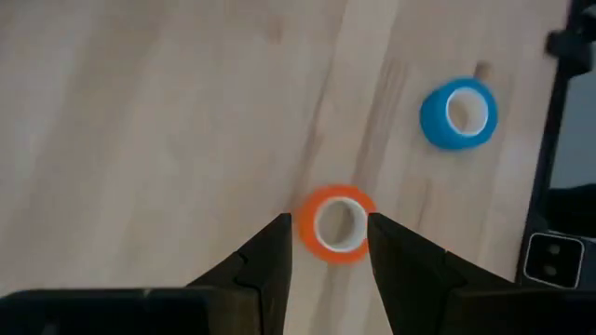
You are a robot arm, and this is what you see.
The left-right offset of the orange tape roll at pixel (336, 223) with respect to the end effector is two centimetres right.
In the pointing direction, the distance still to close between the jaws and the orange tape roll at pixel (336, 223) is thirteen centimetres.
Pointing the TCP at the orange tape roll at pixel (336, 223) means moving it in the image down.
